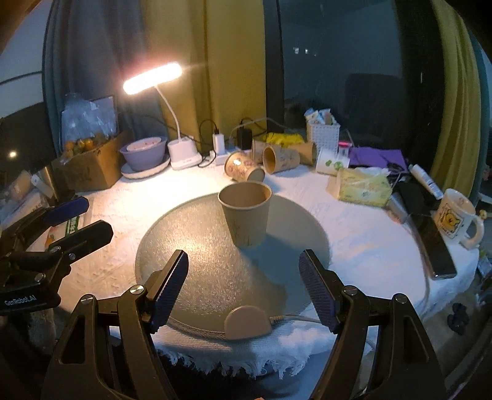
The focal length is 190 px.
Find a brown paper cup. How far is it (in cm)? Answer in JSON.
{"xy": [245, 202], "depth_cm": 28.9}
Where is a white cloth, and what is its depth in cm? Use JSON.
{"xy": [374, 253], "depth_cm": 24.3}
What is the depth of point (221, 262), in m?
0.264
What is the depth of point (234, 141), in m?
0.609
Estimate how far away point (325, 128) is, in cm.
50.5
